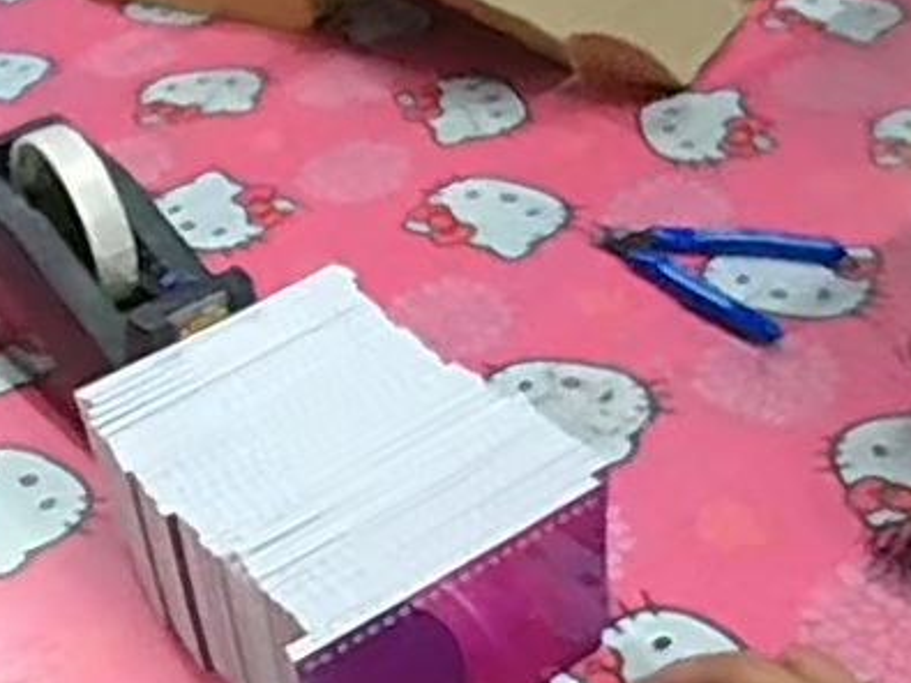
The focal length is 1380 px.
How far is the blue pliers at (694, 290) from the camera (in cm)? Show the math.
Edges: (597, 241), (846, 263)
Actual size across the view ≈ 12.7 cm
Size in pixels = √((846 - 597)² + (263 - 241)²) = 250 px
Distance from the camera = focal length · actual size / size in pixels = 1380 · 12.7 / 250 = 70.1 cm
